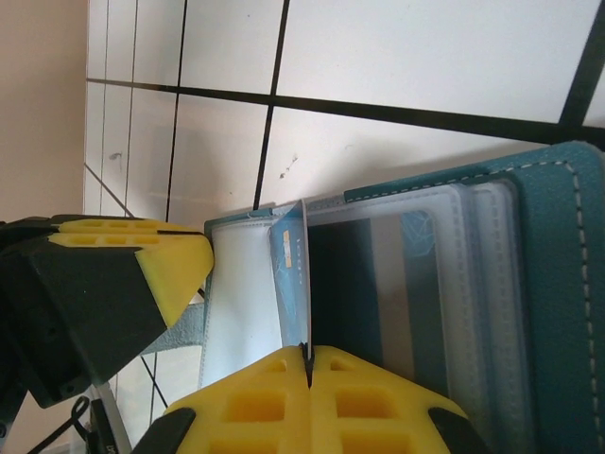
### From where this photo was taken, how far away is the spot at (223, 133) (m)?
0.172 m.

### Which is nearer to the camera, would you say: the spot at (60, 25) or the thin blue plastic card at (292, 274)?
The thin blue plastic card at (292, 274).

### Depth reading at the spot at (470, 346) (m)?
0.074 m.

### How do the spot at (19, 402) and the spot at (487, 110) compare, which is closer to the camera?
The spot at (487, 110).

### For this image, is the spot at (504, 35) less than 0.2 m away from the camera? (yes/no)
Yes.

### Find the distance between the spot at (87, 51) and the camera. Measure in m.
0.426 m.

